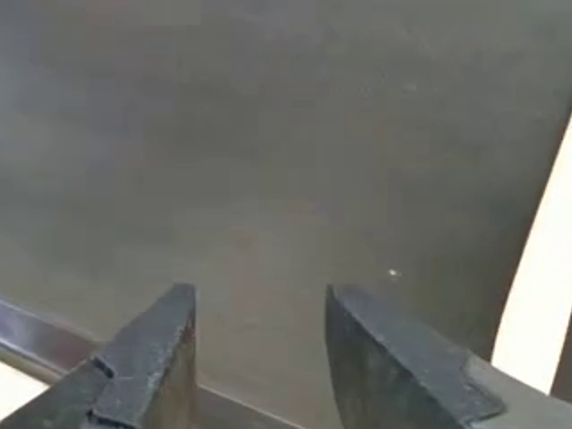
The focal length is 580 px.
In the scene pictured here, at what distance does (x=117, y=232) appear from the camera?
27.9 cm

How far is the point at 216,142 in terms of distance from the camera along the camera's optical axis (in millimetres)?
263

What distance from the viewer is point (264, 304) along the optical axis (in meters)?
0.255

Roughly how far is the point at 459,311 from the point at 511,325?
19mm

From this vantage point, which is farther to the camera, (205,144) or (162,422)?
(205,144)

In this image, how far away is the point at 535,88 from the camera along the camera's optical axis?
0.224 meters

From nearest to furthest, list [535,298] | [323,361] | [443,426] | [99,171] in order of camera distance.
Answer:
[443,426], [535,298], [323,361], [99,171]

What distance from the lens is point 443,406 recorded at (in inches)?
2.60

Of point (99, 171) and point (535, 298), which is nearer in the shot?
point (535, 298)

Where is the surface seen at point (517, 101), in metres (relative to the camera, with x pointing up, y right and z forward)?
(0.042, 0.085, 0.226)

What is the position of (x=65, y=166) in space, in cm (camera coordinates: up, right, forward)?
(2.5, -11.5, 29.0)

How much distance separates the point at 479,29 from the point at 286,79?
0.078 meters

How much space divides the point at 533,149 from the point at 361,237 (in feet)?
0.231

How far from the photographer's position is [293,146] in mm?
252

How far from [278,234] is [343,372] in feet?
0.517

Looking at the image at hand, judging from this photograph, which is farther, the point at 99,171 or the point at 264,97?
the point at 99,171

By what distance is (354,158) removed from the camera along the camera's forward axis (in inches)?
9.62

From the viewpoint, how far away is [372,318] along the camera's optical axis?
90mm

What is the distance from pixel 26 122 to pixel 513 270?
245mm

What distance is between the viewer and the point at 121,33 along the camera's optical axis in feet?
0.922

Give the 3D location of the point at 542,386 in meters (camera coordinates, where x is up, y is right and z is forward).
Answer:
(-0.060, 0.089, 0.217)

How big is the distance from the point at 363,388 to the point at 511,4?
188 mm

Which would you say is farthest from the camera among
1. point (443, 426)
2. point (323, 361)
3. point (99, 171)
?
point (99, 171)
